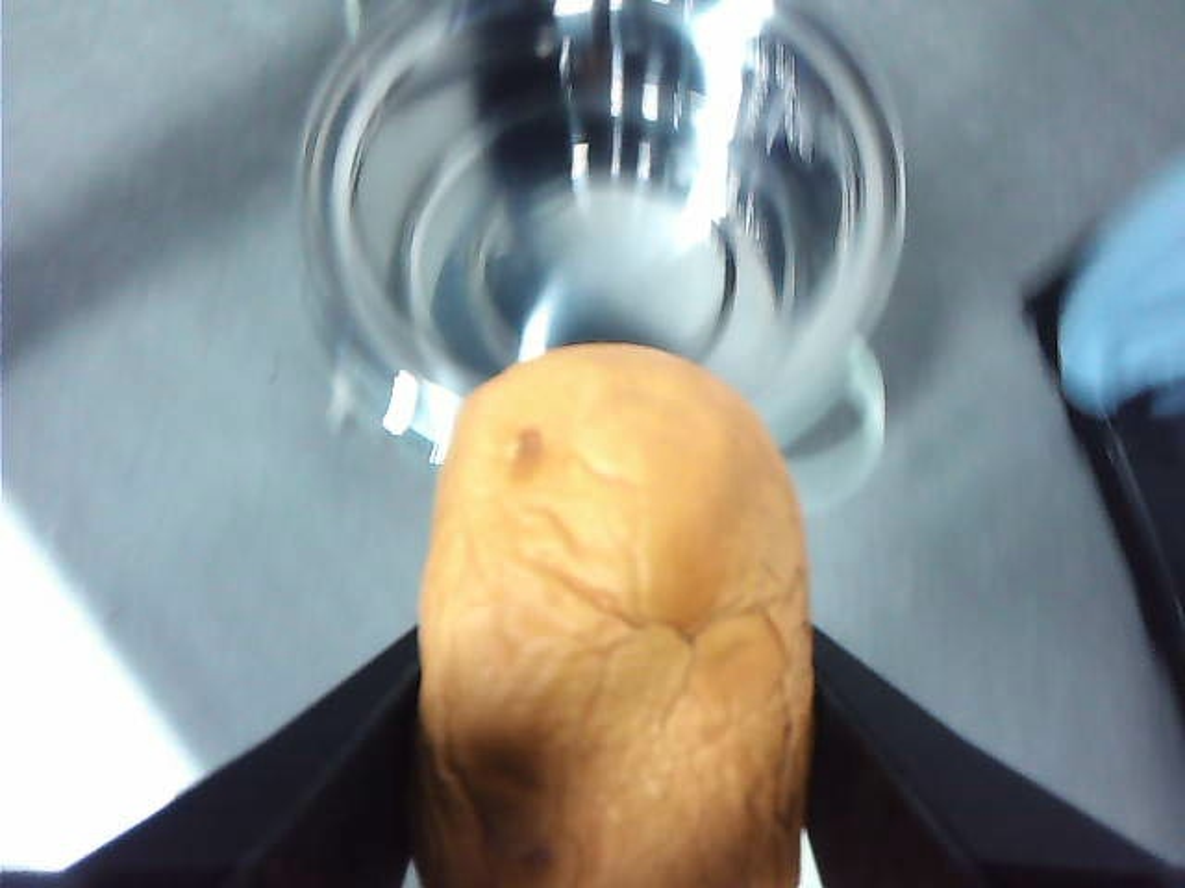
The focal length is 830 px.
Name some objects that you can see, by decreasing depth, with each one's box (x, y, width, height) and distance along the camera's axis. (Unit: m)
black tray: [1028, 261, 157, 448]; 0.422 m
clear glass bowl: [304, 0, 600, 448]; 0.414 m
light blue object: [1059, 157, 126, 259]; 0.402 m

